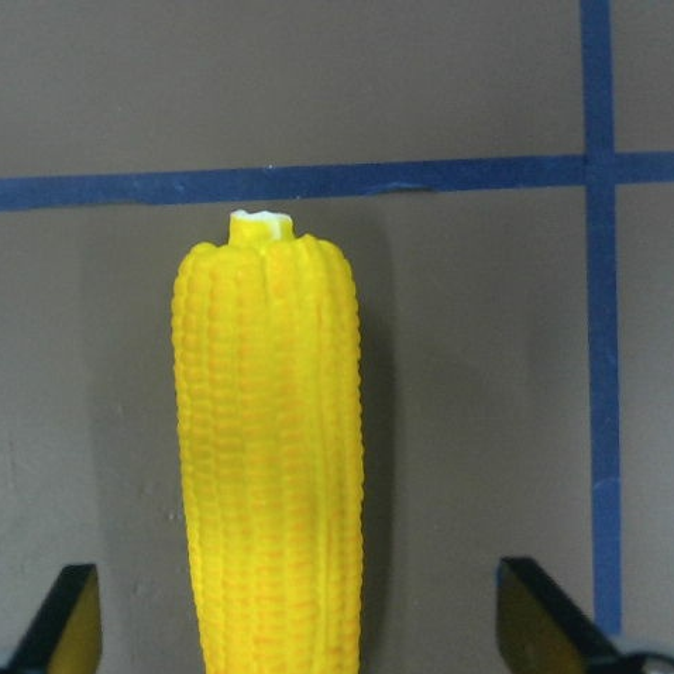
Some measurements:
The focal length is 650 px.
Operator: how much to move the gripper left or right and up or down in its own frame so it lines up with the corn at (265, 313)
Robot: Go 0.007 metres left and 0.064 metres up.
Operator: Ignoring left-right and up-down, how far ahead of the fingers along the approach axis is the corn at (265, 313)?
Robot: Around 0.007 metres forward.
